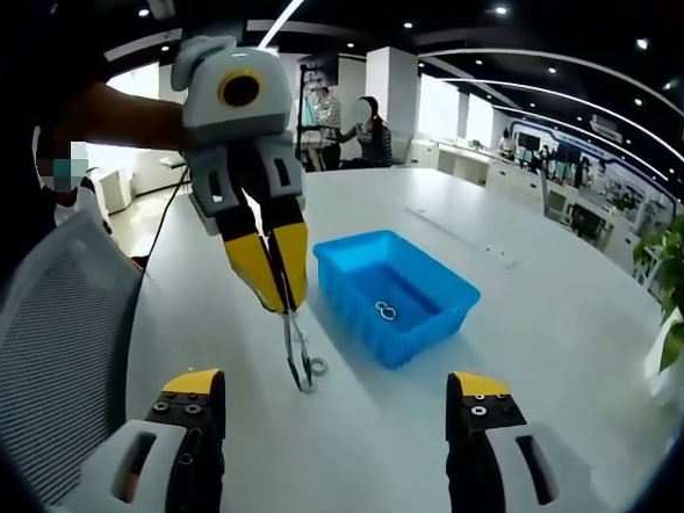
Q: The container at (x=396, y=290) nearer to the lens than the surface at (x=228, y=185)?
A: No
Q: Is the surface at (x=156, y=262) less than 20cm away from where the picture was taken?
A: No
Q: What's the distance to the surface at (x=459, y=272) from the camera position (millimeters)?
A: 353mm
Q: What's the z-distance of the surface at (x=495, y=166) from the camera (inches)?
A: 85.2in
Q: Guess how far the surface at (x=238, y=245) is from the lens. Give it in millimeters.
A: 126mm
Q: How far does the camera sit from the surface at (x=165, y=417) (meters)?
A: 0.076m
